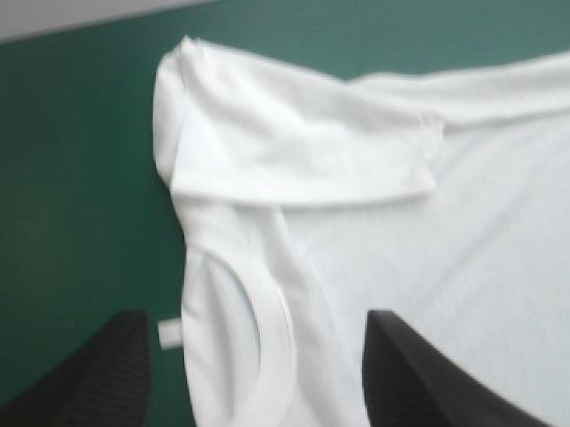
1. The small white tag at (x=170, y=334) is to the right of the end effector, true?
Nope.
2. the move, not forward, that aims the claw at the collar at (x=263, y=373)?
0.6 cm right, 13.8 cm down.
3. fingertips to the collar at (x=263, y=373), forward component along the gripper's axis only?
Around 16.5 cm.
4. What's the sideways correction so the jaws line up with the folded sleeve at (x=289, y=133)?
2.7 cm right.
